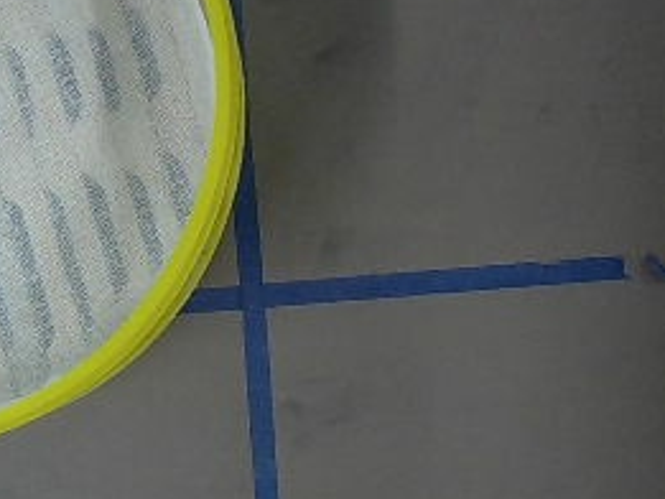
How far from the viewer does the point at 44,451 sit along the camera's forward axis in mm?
473

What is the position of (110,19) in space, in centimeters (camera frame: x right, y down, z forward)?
(-7.3, -7.6, 39.4)

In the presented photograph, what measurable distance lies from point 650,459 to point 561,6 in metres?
0.19

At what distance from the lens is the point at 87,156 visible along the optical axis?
0.40 meters

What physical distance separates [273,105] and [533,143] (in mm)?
107

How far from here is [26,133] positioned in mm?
401

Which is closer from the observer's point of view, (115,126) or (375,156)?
(115,126)

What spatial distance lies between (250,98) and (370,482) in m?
0.17

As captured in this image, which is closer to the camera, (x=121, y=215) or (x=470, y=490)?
(x=121, y=215)

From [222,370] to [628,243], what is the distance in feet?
0.57

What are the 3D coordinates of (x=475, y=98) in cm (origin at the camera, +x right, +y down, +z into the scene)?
(5.8, -6.1, 49.0)

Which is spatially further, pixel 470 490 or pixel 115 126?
pixel 470 490

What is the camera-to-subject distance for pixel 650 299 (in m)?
0.49

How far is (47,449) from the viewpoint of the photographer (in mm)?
473

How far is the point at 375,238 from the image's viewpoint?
0.49 meters

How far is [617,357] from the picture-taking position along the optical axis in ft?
1.62

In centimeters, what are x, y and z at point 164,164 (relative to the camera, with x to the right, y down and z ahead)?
(-5.6, -2.8, 39.6)

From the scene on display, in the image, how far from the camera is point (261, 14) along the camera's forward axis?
0.48 m

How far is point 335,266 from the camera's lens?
1.589ft

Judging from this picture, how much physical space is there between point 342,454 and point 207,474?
5.6 cm
